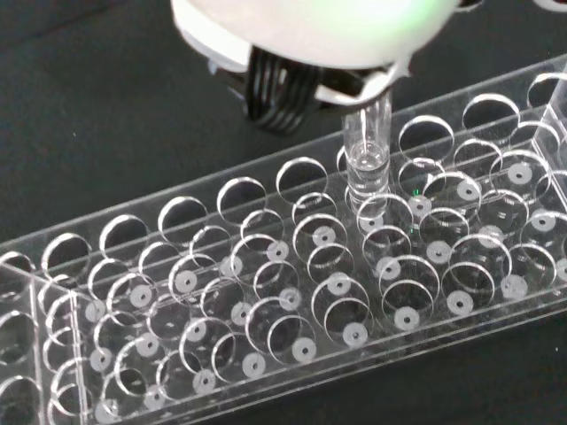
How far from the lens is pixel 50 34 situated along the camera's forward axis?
1.148 ft

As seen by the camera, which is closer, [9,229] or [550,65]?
[550,65]

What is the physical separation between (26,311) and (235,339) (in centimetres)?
9.1

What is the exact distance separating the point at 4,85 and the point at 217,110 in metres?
0.14

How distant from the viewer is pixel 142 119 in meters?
0.31

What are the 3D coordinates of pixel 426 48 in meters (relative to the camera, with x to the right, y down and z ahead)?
(0.076, -0.090, 0.295)

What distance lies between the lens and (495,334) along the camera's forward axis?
0.774ft

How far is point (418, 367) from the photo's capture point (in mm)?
237

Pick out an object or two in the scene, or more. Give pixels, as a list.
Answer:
- test tube (368, 151)

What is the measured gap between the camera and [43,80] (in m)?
0.34

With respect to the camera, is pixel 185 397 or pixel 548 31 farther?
pixel 548 31

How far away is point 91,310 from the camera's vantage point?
10.45 inches

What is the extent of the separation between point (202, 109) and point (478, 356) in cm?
19.2

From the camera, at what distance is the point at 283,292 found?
25.4 centimetres

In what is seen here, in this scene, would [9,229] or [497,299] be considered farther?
[9,229]

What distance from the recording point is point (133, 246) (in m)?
0.25

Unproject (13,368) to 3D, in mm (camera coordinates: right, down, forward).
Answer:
(-108, 62, 217)

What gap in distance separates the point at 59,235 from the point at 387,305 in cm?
14.2
